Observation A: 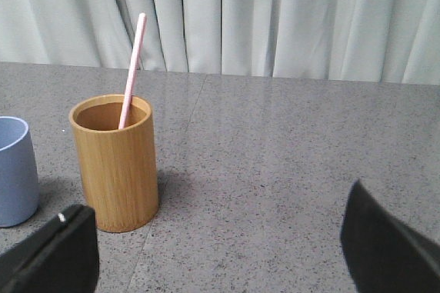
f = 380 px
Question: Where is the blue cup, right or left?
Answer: left

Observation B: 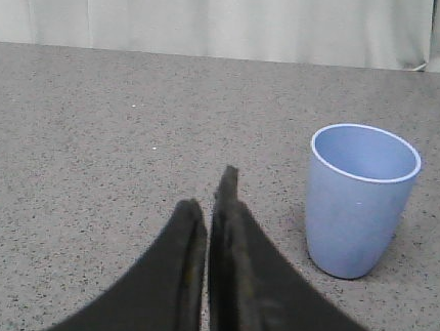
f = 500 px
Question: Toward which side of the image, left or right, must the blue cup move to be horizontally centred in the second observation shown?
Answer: left

